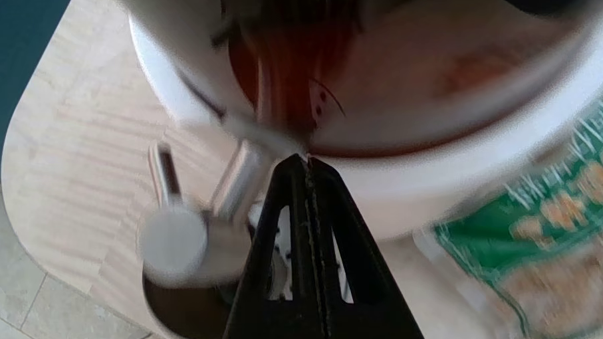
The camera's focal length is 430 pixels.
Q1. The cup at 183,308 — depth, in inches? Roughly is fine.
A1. Around 9 inches.

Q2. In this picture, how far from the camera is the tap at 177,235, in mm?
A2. Around 128 millimetres.

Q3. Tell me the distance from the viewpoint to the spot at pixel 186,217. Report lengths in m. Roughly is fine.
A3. Around 0.13 metres.

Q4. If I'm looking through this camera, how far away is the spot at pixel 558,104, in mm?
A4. Around 155 millimetres.

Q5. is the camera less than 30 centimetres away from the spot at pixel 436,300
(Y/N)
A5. N.

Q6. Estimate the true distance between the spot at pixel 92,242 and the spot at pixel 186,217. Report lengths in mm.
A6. Around 345 millimetres.

